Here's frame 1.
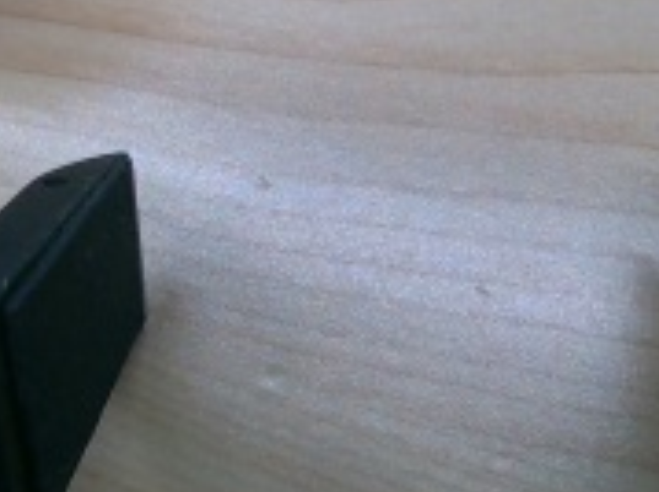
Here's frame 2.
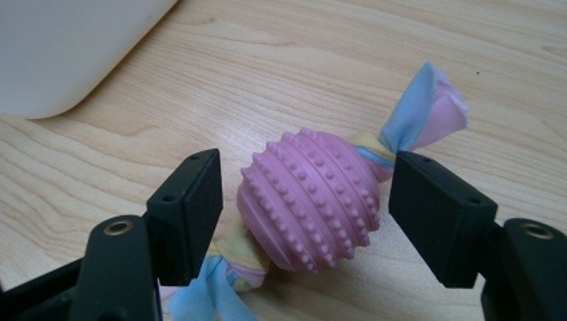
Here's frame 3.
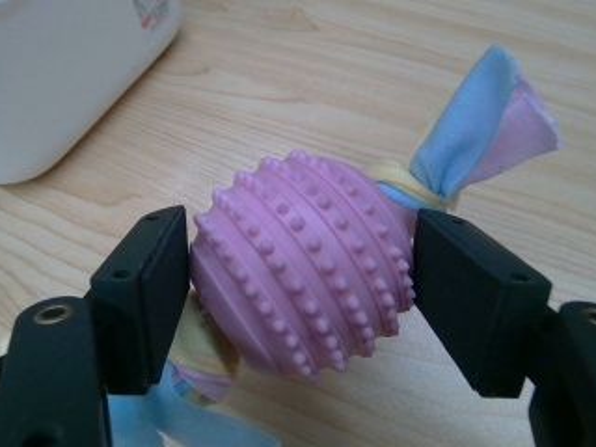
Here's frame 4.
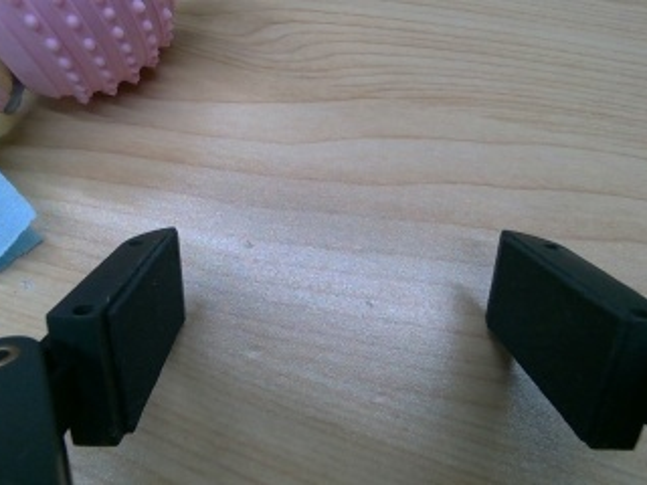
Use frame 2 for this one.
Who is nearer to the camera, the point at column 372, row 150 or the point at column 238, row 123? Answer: The point at column 372, row 150 is the nearer one.
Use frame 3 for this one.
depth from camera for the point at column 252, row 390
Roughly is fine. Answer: The point at column 252, row 390 sits about 159 millimeters away.
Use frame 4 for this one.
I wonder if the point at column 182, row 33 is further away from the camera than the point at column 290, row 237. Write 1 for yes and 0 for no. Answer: 1
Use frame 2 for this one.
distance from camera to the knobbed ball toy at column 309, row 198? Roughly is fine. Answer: Close to 87 millimeters.
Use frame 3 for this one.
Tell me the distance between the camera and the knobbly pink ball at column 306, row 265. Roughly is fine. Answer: It's about 84 millimeters away.
